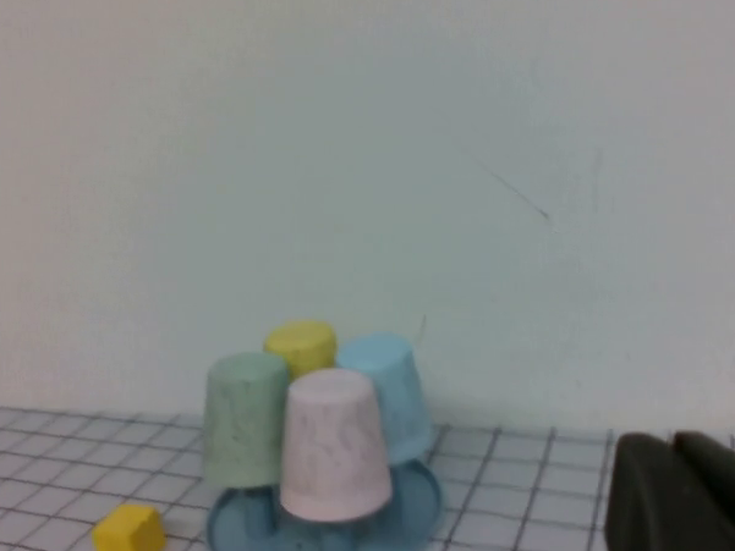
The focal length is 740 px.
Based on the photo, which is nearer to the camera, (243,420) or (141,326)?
(243,420)

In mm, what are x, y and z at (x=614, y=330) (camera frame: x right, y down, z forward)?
(182, 41, 549)

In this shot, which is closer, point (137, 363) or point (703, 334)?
point (703, 334)

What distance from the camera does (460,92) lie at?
518mm

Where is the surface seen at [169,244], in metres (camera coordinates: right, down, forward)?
(-0.165, -0.026, 0.616)

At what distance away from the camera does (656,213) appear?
0.512 meters

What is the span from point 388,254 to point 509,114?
138 mm

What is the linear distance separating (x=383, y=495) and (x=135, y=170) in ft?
1.104

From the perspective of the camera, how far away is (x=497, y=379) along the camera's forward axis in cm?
58.6

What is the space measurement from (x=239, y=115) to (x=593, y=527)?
1.257 ft

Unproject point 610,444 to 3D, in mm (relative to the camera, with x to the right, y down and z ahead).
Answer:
(183, 127, 560)

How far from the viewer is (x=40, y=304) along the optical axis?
669mm

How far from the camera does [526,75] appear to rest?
1.652 feet

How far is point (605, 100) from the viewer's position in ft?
1.628

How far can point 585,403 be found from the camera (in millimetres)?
575

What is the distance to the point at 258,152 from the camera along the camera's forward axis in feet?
1.869

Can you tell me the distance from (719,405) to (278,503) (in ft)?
1.080

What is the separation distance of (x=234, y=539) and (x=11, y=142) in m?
0.380

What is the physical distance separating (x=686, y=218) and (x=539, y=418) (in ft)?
0.624

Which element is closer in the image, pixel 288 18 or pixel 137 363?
pixel 288 18

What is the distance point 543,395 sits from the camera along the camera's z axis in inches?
22.87
